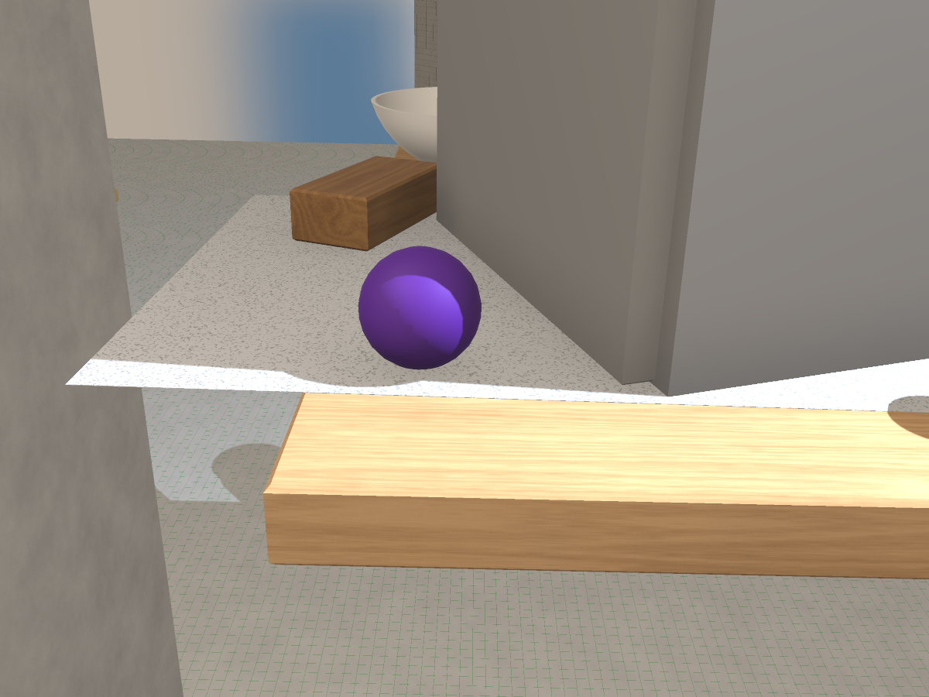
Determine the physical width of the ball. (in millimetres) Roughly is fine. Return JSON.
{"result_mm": 45}
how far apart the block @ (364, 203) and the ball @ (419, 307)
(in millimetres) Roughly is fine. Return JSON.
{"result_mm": 169}
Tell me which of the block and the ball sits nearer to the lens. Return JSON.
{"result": "ball"}
